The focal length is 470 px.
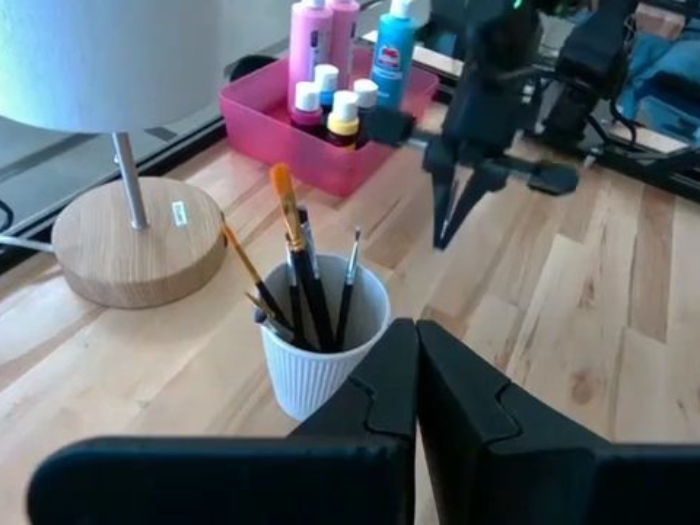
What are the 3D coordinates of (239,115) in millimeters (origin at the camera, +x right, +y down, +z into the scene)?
(-123, -164, 536)

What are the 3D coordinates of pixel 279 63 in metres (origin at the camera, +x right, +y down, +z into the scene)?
(-0.091, -0.258, 0.616)

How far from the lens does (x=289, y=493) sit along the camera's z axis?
3.5 cm

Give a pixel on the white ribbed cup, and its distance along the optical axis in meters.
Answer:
[318,362], 0.269 meters

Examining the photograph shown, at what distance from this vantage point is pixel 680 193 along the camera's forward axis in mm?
644

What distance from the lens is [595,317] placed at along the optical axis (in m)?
0.462

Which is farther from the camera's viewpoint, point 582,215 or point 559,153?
point 559,153

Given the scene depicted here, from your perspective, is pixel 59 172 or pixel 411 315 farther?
pixel 59 172

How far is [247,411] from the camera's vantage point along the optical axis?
0.351 meters

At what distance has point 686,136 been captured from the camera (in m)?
1.818

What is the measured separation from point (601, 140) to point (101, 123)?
0.659 metres

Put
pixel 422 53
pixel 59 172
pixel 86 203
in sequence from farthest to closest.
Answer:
1. pixel 59 172
2. pixel 422 53
3. pixel 86 203

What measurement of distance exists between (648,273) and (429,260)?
258mm

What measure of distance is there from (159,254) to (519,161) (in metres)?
0.313

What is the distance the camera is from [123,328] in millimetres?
387

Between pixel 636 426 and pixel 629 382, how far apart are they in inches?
1.70

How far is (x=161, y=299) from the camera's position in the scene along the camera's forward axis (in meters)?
0.401

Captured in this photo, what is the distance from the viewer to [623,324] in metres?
0.460
